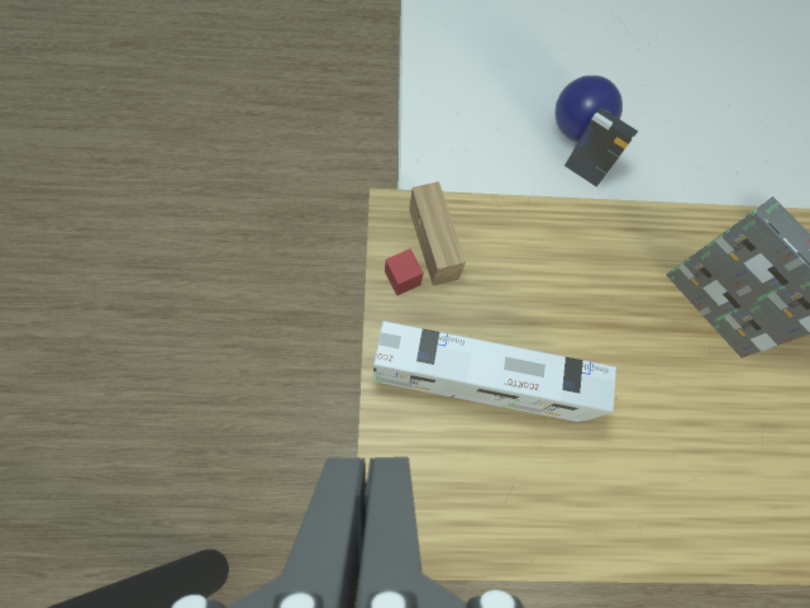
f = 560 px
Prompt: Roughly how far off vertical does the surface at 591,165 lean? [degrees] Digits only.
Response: 0

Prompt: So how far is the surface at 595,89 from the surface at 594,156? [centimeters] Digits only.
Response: 5

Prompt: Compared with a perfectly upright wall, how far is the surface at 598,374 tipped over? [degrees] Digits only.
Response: 90

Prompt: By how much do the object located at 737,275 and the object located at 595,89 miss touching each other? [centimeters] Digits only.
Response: 12

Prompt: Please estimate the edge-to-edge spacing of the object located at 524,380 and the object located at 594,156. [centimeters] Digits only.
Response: 18

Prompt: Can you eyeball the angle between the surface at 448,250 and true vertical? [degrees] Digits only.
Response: 90

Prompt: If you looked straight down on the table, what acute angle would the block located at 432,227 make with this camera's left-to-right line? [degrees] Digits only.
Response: 74

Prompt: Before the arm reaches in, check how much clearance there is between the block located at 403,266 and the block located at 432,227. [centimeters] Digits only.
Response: 1

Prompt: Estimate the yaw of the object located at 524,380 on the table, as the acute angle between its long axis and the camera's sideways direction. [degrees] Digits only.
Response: 11

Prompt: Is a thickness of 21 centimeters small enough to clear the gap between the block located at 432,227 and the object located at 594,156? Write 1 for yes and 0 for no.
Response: 0

